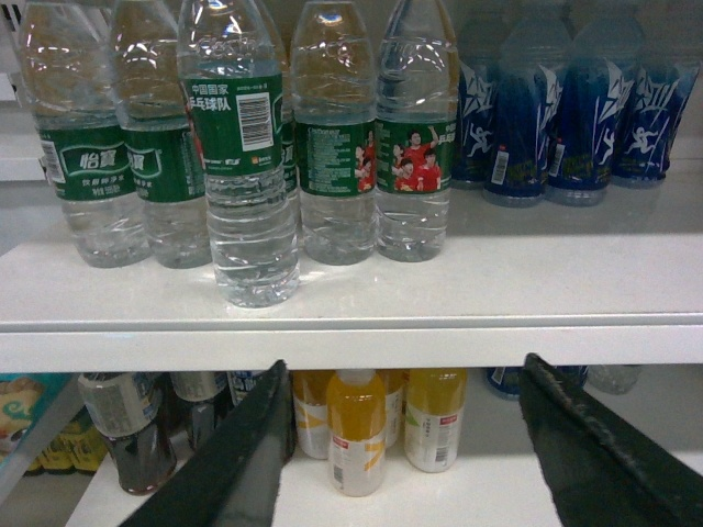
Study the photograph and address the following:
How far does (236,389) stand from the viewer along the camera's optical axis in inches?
18.51

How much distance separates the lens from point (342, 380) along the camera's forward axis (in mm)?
441

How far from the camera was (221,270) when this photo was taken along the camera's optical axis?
31.1cm

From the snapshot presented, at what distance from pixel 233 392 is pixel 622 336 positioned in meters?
0.38

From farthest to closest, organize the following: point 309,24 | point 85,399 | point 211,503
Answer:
point 85,399 > point 309,24 > point 211,503

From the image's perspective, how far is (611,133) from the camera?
0.46m

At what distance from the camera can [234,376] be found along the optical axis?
17.94 inches

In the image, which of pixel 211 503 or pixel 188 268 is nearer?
pixel 211 503

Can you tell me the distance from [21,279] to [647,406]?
2.511 feet

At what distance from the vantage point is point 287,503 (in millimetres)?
497

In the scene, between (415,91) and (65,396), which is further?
(65,396)

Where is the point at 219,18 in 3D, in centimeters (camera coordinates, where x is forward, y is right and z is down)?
(24.0, -7.8, -14.4)

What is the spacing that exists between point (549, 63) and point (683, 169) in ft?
1.05

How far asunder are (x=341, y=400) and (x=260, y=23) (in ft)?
1.10

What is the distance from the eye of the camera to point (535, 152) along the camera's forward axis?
467mm

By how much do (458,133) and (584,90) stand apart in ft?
0.45

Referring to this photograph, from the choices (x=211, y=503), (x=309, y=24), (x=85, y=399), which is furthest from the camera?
(x=85, y=399)

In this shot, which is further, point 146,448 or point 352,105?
point 146,448

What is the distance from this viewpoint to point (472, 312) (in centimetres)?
31.4

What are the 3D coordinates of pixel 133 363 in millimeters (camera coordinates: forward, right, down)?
(305, -159, 61)

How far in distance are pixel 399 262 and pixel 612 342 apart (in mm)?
171

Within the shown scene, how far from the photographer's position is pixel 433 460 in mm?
513

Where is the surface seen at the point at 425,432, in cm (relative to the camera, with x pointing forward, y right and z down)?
(49.3, 7.3, 17.6)
